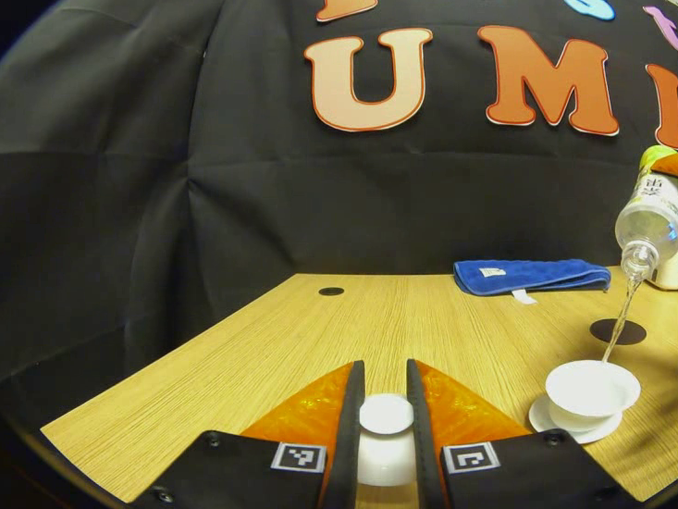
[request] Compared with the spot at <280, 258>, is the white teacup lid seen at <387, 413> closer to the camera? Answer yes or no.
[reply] yes
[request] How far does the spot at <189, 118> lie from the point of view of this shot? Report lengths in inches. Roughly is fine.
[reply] Somewhere near 23 inches.
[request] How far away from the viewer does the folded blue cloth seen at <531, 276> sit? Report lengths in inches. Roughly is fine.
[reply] Approximately 21 inches.
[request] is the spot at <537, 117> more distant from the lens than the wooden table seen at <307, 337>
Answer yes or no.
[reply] yes
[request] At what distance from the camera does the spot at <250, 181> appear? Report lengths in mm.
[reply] The depth is 693 millimetres.
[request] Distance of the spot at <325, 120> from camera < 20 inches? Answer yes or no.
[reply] no
